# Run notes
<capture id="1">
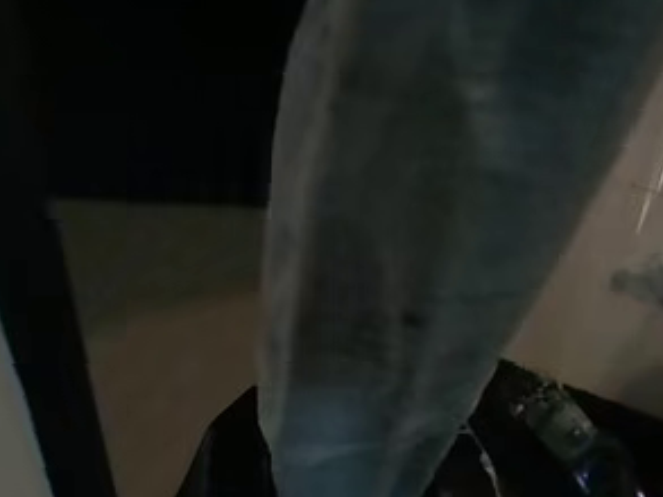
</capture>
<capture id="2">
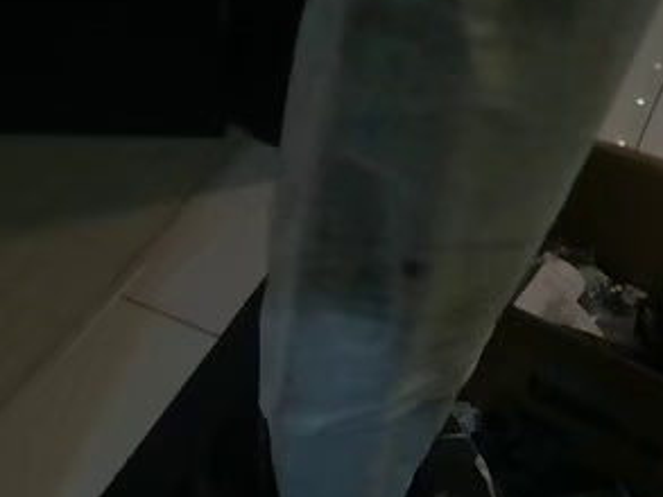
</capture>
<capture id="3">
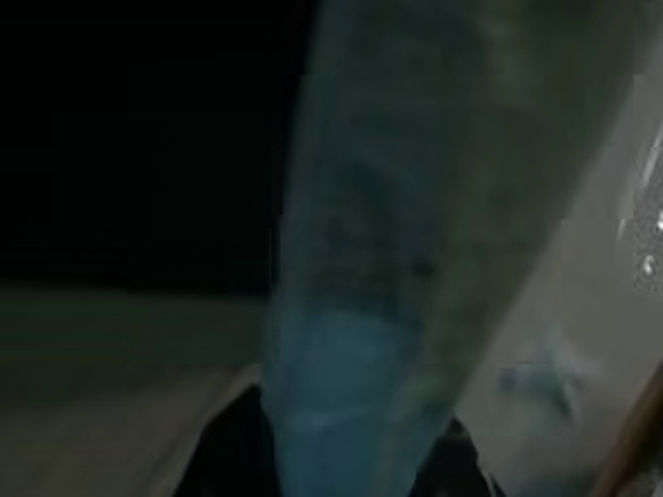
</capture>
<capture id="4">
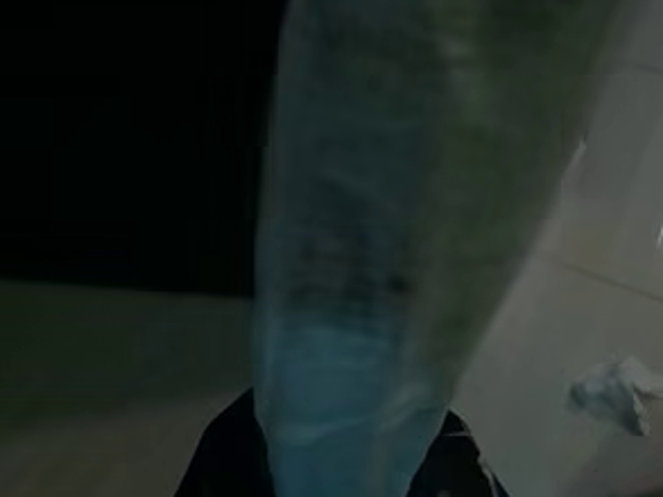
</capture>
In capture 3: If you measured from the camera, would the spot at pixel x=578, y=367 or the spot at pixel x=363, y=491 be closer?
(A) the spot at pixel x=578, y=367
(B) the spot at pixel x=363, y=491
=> B
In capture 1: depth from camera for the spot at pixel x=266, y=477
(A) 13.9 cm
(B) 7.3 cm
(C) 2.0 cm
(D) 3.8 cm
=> B
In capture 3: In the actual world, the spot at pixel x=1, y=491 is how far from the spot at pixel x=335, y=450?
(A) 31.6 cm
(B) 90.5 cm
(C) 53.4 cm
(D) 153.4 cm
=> B
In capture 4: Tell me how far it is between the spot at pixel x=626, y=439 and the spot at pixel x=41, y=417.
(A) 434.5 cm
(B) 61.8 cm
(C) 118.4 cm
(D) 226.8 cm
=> B
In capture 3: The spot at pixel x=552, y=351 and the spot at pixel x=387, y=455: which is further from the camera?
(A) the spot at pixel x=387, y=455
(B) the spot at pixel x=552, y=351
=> B
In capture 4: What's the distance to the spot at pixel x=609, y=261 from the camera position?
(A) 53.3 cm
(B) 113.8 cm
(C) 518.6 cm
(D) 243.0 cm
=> B
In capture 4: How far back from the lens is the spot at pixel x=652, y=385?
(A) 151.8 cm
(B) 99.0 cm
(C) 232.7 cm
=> B
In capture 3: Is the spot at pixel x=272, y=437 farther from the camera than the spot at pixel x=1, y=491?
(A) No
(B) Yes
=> A
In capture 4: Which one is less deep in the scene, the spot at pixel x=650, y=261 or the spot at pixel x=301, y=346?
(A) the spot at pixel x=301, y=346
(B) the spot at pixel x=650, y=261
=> A
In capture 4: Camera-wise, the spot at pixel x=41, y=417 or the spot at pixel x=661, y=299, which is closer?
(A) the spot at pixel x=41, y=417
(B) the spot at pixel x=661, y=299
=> A
